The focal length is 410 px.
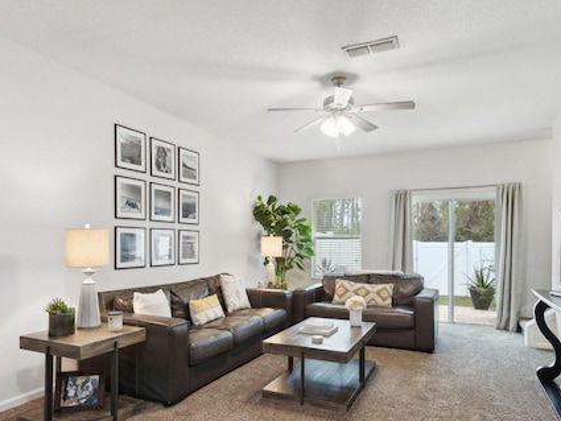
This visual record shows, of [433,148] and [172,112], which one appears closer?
[172,112]

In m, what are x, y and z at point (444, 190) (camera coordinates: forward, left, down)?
(6.56, -2.53, -0.29)

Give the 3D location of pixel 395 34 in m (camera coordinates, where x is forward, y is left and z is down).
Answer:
(3.06, -0.81, -1.24)

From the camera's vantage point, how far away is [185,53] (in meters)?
3.30

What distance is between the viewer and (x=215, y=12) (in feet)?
8.97

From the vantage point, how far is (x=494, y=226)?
6293 mm

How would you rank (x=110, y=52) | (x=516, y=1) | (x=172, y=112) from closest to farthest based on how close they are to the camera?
1. (x=516, y=1)
2. (x=110, y=52)
3. (x=172, y=112)

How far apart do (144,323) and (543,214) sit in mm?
5644

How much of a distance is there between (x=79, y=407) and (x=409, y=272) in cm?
519

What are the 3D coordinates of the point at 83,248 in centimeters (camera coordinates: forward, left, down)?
(282, 139, 27)

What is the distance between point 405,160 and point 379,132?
1.41 metres

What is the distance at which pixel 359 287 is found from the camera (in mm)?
5400

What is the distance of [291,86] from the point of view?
13.1ft

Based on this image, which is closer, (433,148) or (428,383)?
(428,383)

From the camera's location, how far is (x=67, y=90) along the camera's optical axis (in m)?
3.51

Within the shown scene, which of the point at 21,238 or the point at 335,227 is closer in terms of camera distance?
the point at 21,238

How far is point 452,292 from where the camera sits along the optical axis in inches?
255

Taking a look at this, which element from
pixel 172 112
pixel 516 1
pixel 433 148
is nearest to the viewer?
pixel 516 1

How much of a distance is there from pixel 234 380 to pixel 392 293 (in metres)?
2.61

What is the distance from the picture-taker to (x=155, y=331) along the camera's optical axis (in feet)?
9.96

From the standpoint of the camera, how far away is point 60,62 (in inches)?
135

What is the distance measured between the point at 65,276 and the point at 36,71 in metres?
1.66

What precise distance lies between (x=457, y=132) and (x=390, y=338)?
2.88 m
